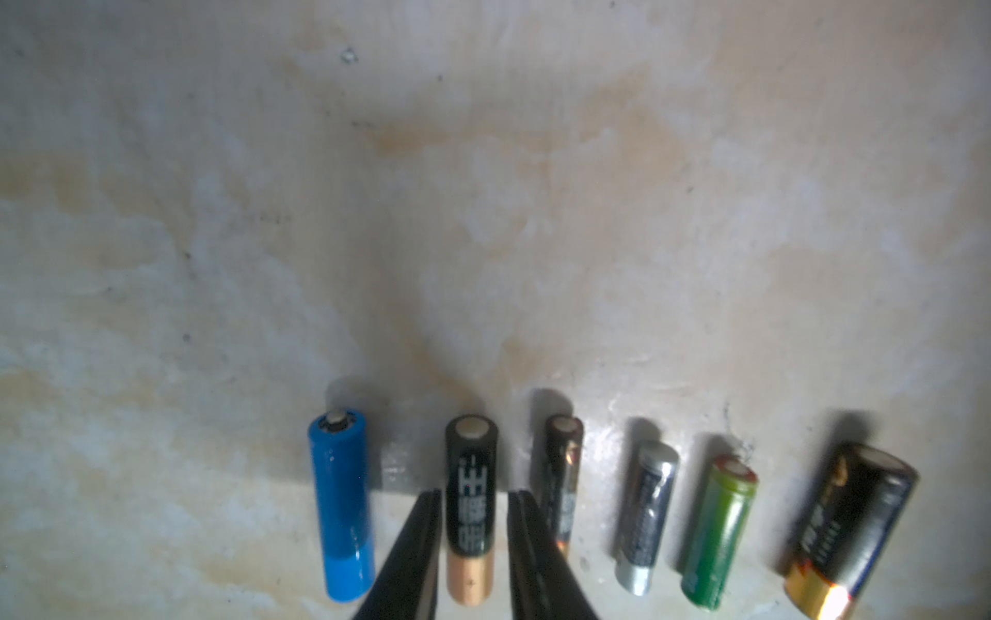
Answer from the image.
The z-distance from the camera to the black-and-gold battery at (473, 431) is 87mm.
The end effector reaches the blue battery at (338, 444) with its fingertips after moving 35mm to the left, 23mm up and 1mm back.
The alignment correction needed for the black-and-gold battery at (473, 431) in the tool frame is 3mm to the left and 23mm up.
